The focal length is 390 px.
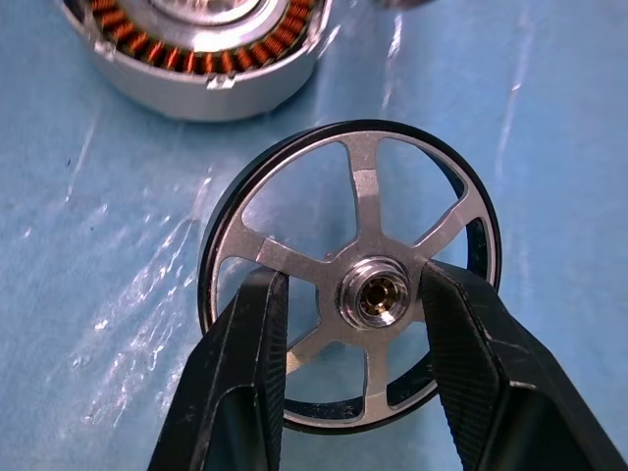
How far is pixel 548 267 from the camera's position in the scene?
0.166 metres

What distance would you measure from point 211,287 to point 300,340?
0.082 feet

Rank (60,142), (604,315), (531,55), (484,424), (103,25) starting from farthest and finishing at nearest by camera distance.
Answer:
(531,55)
(604,315)
(60,142)
(103,25)
(484,424)

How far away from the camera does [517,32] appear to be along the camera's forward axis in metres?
0.192

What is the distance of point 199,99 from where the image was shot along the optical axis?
0.411 feet

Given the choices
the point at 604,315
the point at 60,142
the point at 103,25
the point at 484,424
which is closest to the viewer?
the point at 484,424

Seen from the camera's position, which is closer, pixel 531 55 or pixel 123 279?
pixel 123 279

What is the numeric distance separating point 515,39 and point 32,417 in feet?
0.838

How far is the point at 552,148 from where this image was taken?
0.181 m

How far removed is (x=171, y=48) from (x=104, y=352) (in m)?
0.103

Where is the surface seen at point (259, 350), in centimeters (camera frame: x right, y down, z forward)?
(-0.8, 1.9, 6.4)

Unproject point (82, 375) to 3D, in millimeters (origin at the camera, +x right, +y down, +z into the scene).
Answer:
(-74, 45, 127)

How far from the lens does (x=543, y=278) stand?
0.164 meters

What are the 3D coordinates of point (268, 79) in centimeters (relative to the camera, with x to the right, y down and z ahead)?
(-1.3, -5.2, 12.7)

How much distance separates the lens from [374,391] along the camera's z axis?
9.9 cm

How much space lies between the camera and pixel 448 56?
18.0cm

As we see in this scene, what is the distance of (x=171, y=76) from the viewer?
0.116 metres

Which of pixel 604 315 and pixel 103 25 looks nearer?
pixel 103 25

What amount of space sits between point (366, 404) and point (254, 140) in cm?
10.3

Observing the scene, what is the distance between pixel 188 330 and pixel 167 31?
0.328ft

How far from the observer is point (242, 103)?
13.1 centimetres

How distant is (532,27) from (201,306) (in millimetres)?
213

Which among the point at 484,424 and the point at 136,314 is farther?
the point at 136,314
